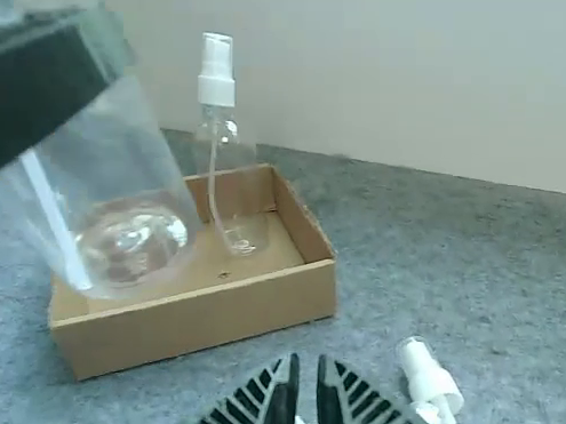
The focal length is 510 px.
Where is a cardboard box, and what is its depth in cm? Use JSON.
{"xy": [226, 298], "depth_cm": 28.2}
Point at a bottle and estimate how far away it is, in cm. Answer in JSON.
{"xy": [224, 150], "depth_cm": 33.3}
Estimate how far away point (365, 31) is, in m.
0.435
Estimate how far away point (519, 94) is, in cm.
40.8
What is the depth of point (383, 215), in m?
0.417
